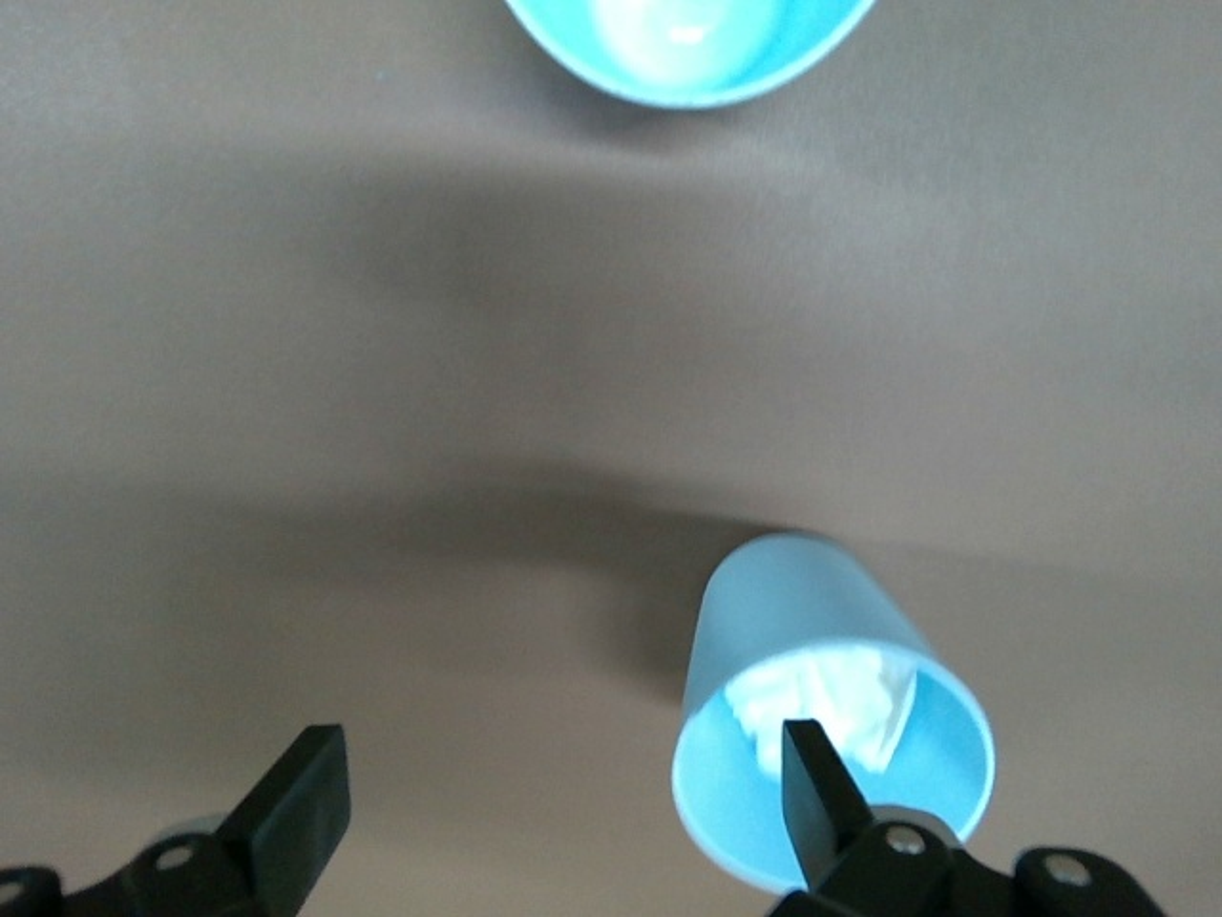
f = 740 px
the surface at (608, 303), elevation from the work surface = 0 cm
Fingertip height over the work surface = 10 cm
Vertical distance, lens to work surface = 23 cm
